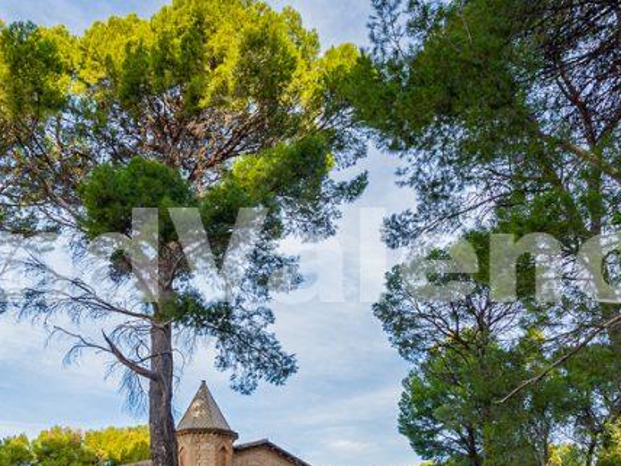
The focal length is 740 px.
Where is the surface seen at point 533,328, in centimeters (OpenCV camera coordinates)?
(312, 135, 1057)

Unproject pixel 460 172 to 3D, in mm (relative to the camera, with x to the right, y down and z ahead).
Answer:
(1919, -778, 9672)

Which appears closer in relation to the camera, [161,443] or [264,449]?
[161,443]

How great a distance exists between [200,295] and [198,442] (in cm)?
1186

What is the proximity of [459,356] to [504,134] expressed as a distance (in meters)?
12.3

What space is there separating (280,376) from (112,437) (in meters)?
25.5

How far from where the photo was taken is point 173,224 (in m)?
12.5

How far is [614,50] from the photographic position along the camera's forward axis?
8.02 m

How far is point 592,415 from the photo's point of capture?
20.8 metres

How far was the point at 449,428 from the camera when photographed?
22817 mm

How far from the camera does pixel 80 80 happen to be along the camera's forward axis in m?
15.3

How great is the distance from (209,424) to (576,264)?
55.5 feet

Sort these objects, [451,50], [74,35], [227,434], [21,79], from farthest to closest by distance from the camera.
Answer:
[227,434]
[74,35]
[21,79]
[451,50]

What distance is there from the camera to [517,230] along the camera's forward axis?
28.1 feet

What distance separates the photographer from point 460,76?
819 cm

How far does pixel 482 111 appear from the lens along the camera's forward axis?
8.03 metres

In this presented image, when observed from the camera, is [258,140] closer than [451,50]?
No

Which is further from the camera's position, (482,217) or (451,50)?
(482,217)

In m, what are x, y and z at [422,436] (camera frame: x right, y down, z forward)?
(3.65, 6.63, 24.20)

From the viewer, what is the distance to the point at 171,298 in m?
13.0

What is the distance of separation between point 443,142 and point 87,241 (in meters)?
7.22

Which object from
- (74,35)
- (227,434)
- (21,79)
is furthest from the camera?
(227,434)

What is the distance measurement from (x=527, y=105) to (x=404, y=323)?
10264 mm
